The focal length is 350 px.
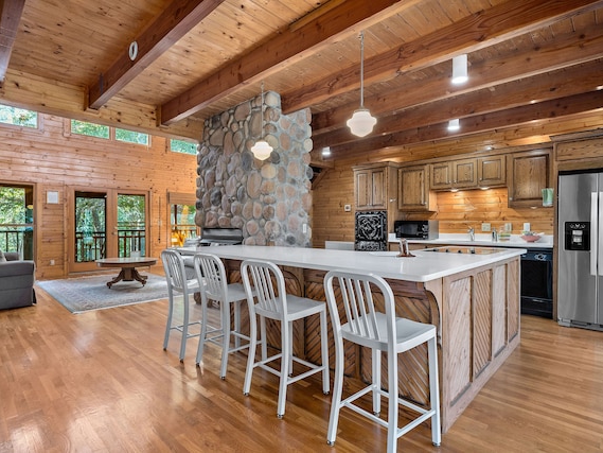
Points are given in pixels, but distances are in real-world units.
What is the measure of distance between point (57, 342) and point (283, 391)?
257 cm

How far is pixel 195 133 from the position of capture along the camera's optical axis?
209 inches

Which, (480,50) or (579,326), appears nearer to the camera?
(480,50)

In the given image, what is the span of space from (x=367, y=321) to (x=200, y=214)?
4057 millimetres

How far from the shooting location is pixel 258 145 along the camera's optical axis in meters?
3.72

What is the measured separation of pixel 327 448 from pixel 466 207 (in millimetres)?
4973

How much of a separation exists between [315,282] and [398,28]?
7.08 feet

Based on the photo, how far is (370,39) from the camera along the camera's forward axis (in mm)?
3016

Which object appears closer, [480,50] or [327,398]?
[327,398]

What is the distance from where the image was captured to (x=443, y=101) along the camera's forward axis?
464cm

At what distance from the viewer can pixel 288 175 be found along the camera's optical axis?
4.46 metres

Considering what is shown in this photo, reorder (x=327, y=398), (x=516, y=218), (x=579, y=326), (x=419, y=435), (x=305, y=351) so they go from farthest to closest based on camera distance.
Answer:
1. (x=516, y=218)
2. (x=579, y=326)
3. (x=305, y=351)
4. (x=327, y=398)
5. (x=419, y=435)

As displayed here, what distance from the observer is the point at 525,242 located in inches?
192

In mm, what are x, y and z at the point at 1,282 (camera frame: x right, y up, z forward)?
(-3942, -738, 4382)

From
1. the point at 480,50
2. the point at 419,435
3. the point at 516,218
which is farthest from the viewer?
the point at 516,218

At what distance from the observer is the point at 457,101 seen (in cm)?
453

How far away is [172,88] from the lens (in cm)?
419

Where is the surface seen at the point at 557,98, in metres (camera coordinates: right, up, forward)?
(2.92, 1.47, 4.09)

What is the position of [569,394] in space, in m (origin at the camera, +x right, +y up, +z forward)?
(1.80, -1.13, 2.41)

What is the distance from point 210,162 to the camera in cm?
515

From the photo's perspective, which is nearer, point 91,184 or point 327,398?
point 327,398

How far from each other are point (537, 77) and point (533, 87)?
3.9 inches

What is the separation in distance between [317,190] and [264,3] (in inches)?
214
